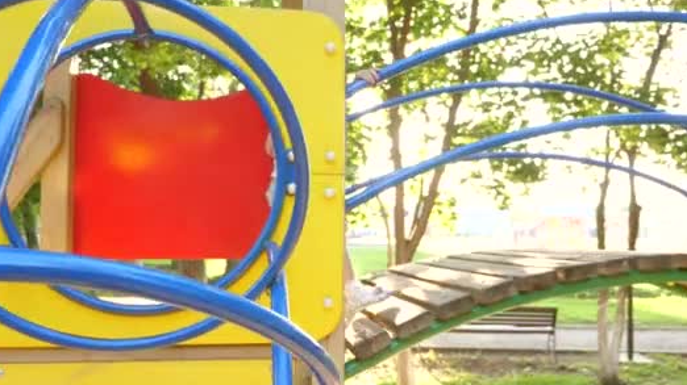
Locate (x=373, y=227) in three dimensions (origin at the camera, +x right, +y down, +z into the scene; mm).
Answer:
(233, 280, 6216)

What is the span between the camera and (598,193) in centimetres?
629

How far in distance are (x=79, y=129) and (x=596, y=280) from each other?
5.58 feet

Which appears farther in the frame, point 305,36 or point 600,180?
point 600,180

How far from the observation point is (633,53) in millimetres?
5550

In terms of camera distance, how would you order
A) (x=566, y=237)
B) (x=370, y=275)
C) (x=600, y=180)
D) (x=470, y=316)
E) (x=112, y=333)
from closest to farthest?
(x=112, y=333), (x=470, y=316), (x=370, y=275), (x=600, y=180), (x=566, y=237)

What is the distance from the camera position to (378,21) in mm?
5464

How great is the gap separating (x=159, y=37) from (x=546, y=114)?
4281mm

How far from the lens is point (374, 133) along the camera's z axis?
18.8 ft

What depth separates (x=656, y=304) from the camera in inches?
550

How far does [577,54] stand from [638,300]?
33.9ft

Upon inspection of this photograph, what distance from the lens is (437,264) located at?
3242mm

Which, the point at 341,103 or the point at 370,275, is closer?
the point at 341,103

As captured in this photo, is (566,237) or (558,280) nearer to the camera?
(558,280)

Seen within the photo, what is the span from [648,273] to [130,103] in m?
1.82

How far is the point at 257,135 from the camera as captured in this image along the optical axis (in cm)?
154

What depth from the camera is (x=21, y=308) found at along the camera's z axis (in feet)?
4.54

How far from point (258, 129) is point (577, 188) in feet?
17.1

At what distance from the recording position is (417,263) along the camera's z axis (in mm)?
3481

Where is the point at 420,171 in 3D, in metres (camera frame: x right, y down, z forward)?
(0.23, -0.06, 2.32)

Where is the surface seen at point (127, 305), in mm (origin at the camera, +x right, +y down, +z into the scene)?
(-397, 207, 1435)

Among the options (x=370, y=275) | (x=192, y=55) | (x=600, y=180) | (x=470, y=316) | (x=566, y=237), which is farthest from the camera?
(x=566, y=237)

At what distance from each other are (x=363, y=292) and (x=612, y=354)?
4.07 metres
